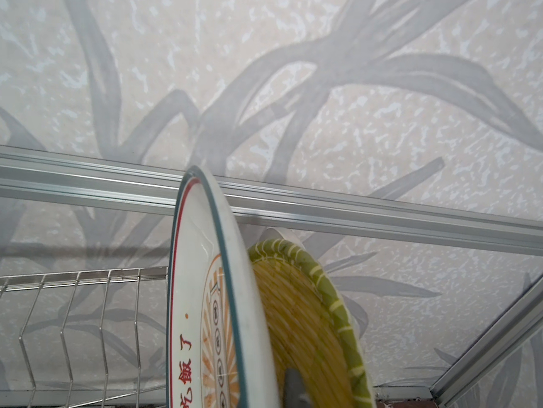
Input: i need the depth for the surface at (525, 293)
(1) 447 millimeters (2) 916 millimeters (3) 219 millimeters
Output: 1
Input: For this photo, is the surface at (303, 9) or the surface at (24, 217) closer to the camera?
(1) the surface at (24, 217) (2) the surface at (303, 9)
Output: 2
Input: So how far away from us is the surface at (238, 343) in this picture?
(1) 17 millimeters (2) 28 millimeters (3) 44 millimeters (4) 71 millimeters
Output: 4
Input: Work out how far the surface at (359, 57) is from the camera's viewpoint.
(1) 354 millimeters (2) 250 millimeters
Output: 2
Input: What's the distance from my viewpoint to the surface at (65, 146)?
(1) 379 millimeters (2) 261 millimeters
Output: 2
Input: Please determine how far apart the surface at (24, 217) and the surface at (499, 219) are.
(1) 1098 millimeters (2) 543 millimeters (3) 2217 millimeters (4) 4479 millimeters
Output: 2
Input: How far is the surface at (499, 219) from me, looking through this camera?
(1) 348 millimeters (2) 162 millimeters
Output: 1
